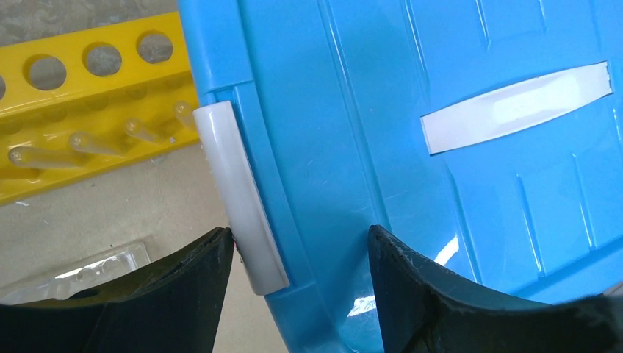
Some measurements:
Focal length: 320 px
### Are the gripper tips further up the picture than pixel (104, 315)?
Yes.

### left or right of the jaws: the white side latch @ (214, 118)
Left.

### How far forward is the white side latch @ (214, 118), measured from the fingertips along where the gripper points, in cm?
1.7 cm.

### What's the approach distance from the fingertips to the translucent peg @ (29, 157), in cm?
5.7 cm.

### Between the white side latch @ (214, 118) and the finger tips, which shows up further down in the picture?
The finger tips.

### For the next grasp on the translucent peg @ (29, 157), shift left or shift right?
Left.

